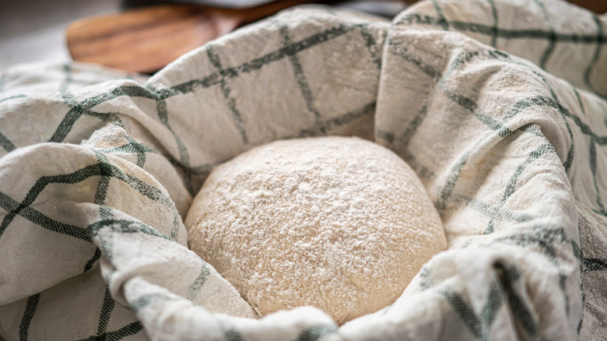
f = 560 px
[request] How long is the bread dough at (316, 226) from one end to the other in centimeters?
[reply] ~17.0 centimetres.
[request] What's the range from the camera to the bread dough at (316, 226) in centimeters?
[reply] ~36.6 centimetres.
